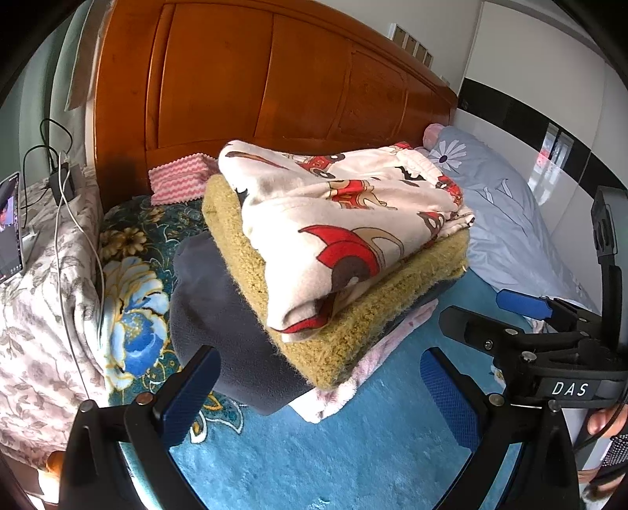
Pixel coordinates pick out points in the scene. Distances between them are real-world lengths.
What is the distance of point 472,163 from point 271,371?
108.6 centimetres

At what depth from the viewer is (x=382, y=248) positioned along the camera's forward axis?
0.117 meters

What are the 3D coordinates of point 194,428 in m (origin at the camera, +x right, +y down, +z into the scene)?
(-0.128, 0.160, 0.193)

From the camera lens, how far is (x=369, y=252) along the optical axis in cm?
11.0

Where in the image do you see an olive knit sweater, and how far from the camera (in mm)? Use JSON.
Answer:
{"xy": [353, 326], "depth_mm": 109}

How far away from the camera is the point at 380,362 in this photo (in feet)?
1.013

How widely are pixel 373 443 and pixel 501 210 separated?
35.00 inches

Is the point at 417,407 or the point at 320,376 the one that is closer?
the point at 320,376

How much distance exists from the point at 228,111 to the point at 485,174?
37.85 inches

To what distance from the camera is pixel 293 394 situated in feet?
0.540

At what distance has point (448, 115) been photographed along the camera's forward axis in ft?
3.535

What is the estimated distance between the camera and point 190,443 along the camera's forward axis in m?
0.180

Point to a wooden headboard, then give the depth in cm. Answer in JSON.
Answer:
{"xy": [275, 79], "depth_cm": 50.7}

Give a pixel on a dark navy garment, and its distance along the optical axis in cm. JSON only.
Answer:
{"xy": [220, 314], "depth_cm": 17.2}

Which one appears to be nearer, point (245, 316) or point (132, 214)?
point (245, 316)

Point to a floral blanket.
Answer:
(35, 314)

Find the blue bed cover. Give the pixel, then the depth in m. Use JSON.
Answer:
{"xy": [314, 451], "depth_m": 0.208}

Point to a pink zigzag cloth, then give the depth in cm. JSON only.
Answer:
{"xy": [177, 181], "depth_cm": 49.1}

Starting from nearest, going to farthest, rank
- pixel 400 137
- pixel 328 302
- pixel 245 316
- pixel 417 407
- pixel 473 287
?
1. pixel 328 302
2. pixel 245 316
3. pixel 417 407
4. pixel 473 287
5. pixel 400 137

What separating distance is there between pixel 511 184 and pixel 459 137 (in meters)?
0.339

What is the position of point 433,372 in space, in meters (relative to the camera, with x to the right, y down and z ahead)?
(0.050, 0.041, 0.090)

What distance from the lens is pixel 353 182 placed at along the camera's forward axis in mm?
160

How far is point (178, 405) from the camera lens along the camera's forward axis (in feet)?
0.207
